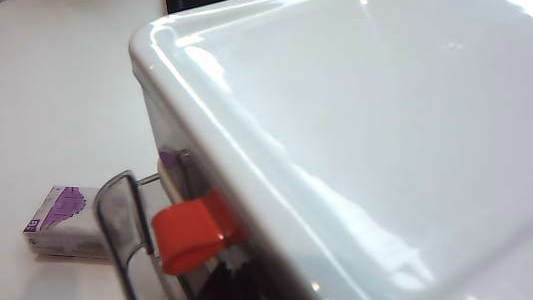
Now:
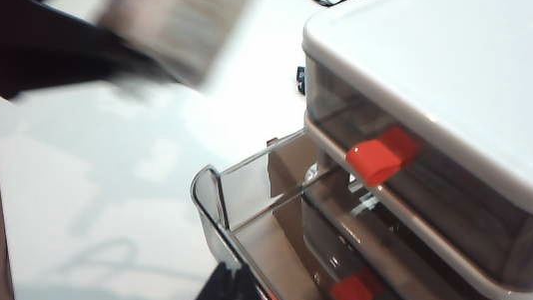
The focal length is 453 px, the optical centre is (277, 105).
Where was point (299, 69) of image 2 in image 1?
hidden
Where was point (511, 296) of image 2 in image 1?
out of view
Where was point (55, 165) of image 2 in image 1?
out of view
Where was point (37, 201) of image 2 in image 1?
out of view
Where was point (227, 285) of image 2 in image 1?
on the gripper
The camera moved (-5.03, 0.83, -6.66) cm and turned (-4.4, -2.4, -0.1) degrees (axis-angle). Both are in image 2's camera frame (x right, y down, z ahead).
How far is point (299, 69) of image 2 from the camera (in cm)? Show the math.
Match in image 1: hidden, so can't triangulate
Depth ≈ 59.8 cm
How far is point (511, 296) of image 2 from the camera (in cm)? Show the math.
Match in image 1: out of view, so can't triangulate
Depth ≈ 15.7 cm
